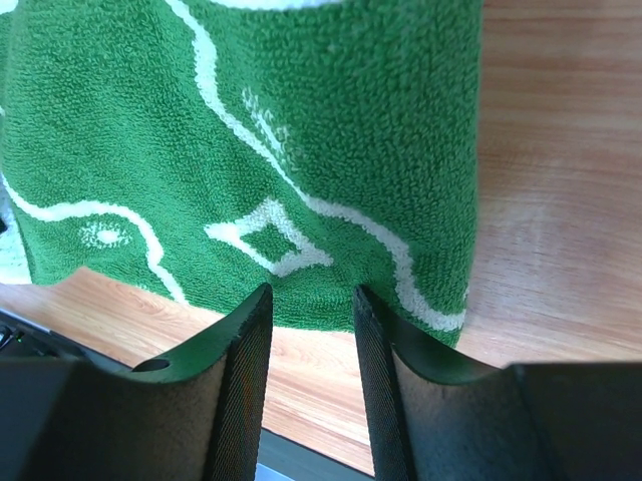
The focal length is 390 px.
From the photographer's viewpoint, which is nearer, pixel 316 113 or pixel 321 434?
pixel 316 113

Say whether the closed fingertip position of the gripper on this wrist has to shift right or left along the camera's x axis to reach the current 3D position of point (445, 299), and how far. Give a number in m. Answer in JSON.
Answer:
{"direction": "right", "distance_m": 0.041}

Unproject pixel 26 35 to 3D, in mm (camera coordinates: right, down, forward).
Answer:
(-86, -60, 113)

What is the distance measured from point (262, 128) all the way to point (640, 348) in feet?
0.420

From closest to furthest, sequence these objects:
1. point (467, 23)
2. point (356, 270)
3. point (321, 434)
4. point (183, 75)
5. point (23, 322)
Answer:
point (467, 23)
point (183, 75)
point (356, 270)
point (321, 434)
point (23, 322)

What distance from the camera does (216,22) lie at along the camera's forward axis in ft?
0.283

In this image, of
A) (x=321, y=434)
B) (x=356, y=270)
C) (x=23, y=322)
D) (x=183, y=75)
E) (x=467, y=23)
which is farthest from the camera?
(x=23, y=322)

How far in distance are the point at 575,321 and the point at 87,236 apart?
7.27 inches

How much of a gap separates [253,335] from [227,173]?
50 millimetres

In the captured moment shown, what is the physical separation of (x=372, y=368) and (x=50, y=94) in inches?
5.05

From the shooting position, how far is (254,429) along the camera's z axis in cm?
10.3

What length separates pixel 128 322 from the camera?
0.312 metres

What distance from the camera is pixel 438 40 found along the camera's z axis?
0.243 feet

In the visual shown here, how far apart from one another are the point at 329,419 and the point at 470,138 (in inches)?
9.28

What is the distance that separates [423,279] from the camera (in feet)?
0.380

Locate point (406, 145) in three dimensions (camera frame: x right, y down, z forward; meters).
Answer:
(0.021, -0.021, 0.089)

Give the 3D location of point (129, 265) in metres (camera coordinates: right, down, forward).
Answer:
(-0.085, 0.012, 0.175)

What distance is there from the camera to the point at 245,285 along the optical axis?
0.153m

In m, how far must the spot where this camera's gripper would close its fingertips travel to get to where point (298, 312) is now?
0.012

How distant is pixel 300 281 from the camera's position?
0.140 meters

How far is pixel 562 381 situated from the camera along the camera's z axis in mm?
33

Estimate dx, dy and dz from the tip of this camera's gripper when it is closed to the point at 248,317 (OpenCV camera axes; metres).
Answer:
(-0.017, 0.001, -0.044)

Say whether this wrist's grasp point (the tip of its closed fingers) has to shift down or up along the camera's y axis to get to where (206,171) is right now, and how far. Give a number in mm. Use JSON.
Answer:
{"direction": "up", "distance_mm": 41}

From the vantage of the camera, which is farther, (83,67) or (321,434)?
(321,434)

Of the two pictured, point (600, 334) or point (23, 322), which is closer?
point (600, 334)

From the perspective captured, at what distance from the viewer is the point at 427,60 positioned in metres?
0.076

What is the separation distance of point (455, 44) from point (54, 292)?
0.387 m
